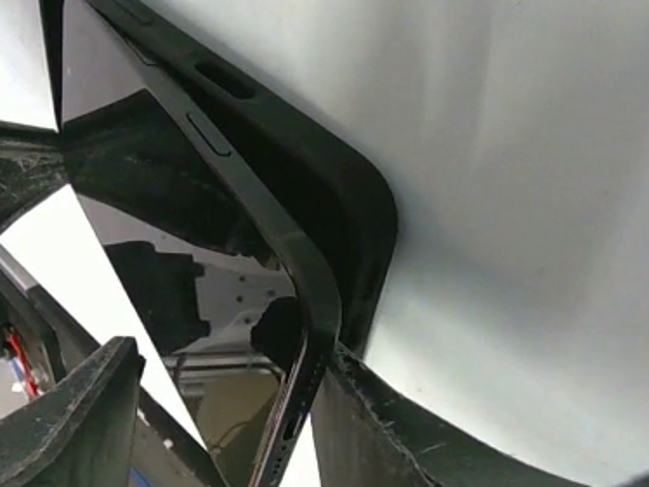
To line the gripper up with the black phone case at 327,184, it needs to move 0.9 in to the right.
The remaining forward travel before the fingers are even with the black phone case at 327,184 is 0.9 in.
